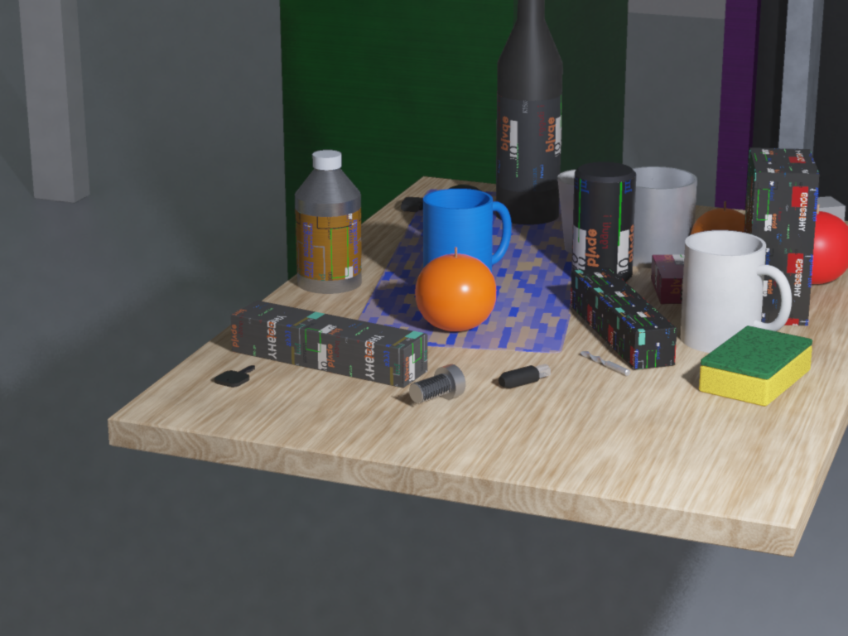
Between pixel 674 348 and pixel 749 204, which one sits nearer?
pixel 674 348

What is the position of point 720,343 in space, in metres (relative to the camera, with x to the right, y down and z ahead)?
(0.290, 0.025, 1.871)

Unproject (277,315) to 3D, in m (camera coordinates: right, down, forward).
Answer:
(-0.143, -0.003, 1.866)

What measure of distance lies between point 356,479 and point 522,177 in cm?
67.1

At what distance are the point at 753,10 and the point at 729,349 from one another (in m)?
1.577

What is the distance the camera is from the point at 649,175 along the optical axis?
7.085 ft

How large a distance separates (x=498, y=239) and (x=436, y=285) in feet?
1.061

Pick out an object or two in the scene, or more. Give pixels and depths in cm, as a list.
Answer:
- can [604,218]: 202.3 cm
- bolt [440,384]: 175.2 cm

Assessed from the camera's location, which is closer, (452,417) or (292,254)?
(452,417)

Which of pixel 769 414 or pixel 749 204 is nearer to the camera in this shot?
pixel 769 414

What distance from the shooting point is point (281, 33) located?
3.639 metres

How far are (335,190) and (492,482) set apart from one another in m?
0.501

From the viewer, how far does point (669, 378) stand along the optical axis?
5.957 ft

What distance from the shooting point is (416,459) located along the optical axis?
1649 millimetres

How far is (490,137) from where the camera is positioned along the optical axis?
3558 mm

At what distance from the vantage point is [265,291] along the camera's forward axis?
400.9cm

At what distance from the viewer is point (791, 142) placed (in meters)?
3.225

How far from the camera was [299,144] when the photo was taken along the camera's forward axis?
12.157 ft
